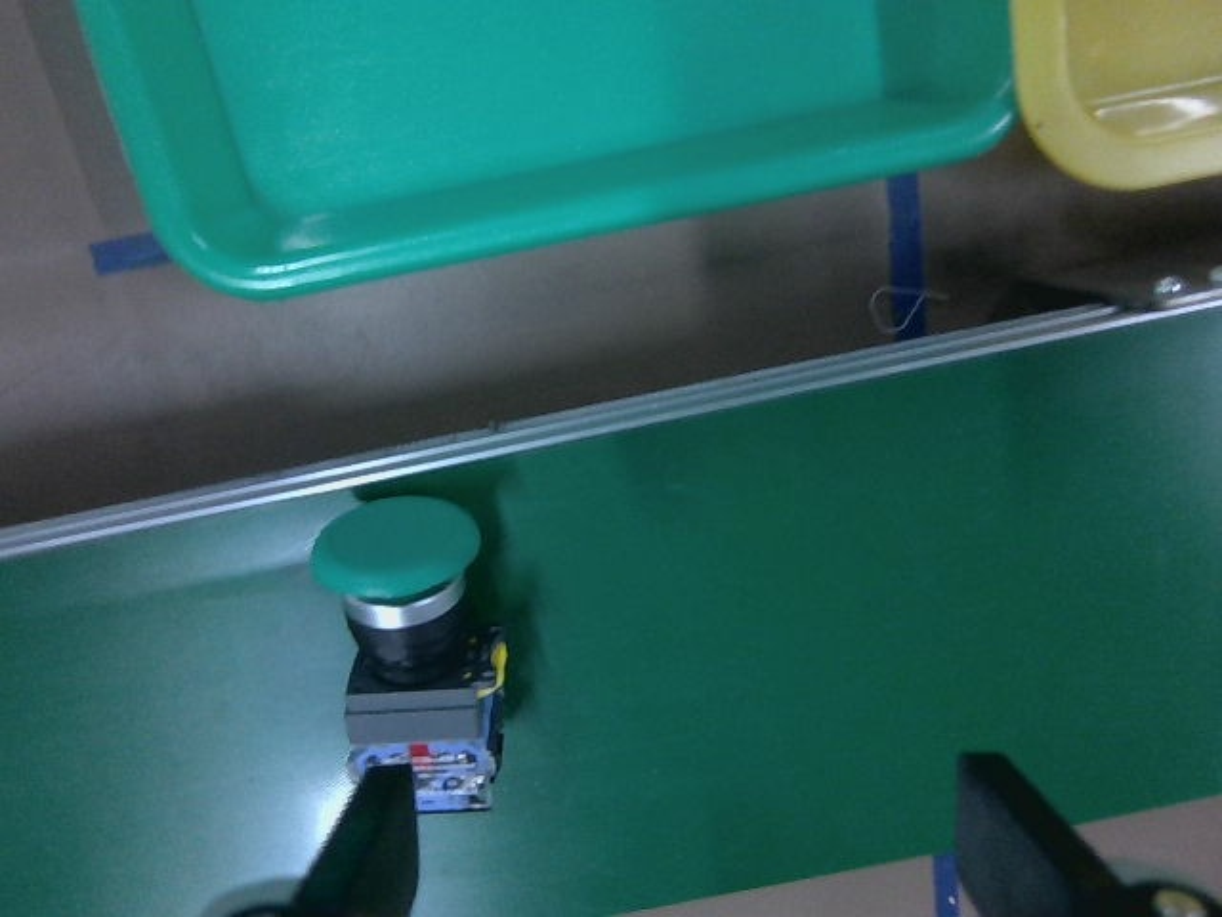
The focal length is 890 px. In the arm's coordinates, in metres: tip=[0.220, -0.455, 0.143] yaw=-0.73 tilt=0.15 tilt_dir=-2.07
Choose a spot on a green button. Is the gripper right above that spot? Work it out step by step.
Green button: pixel (392, 549)
Going straight down, the gripper lands at: (649, 601)
Gap right in the image: about -0.062 m
Gap up in the image: about 0.024 m
Image right, in the arm's axes = (cos(yaw), sin(yaw)) = (cos(-0.73), sin(-0.73)) = (0.745, -0.667)
Image up, in the arm's axes = (-sin(yaw), cos(yaw)) = (0.667, 0.745)
Move = gap right * image right + gap up * image up = -0.062 * (0.745, -0.667) + 0.024 * (0.667, 0.745) = (-0.030, 0.059) m
Goal = tip + move = (0.220, -0.455) + (-0.030, 0.059) = (0.190, -0.396) m
Distance to move = sqrt((-0.030)^2 + 0.059^2) = 0.066 m
Lined up (within 0.02 m)? 0.066 >= 0.02, so no
